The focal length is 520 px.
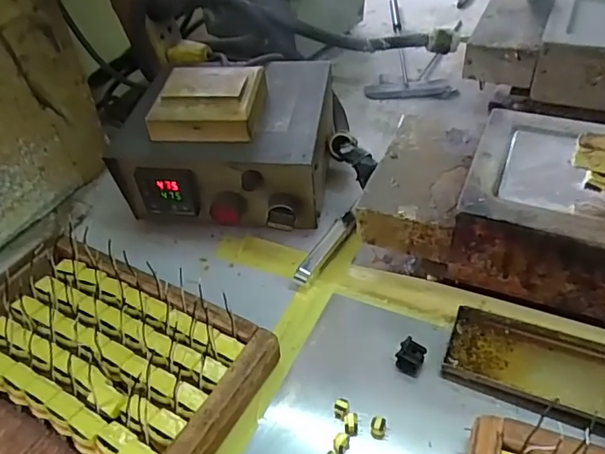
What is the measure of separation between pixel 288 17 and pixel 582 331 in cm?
47.3

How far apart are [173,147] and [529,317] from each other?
0.306m

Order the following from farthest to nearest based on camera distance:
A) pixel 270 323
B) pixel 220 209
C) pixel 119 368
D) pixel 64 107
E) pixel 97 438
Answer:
1. pixel 64 107
2. pixel 220 209
3. pixel 270 323
4. pixel 119 368
5. pixel 97 438

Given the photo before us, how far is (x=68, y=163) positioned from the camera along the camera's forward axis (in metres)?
0.521

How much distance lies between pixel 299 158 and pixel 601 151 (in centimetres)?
20.2

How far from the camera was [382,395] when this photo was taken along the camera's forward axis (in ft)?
1.186

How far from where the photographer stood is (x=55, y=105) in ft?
1.589

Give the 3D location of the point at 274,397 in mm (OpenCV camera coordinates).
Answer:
(-20, 118, 360)

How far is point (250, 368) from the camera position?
1.134ft

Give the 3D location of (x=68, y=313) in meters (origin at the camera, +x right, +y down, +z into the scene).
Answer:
(-0.176, 0.065, 0.384)

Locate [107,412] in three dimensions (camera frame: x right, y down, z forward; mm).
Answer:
(-126, 120, 332)

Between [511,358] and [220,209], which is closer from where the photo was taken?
[511,358]

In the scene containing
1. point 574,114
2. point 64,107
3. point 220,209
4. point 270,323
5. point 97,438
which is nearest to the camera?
point 97,438

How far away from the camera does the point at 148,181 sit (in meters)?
0.439

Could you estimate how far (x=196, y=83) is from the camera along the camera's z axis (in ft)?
1.415

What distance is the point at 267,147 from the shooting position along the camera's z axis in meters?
0.418

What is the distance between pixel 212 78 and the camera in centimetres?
43.4

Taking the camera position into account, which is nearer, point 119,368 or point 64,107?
point 119,368

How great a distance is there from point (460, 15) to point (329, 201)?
1.418 feet

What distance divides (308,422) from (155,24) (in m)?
0.437

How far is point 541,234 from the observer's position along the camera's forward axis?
332 millimetres

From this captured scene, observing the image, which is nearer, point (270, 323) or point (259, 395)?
point (259, 395)

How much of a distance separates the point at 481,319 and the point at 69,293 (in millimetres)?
313
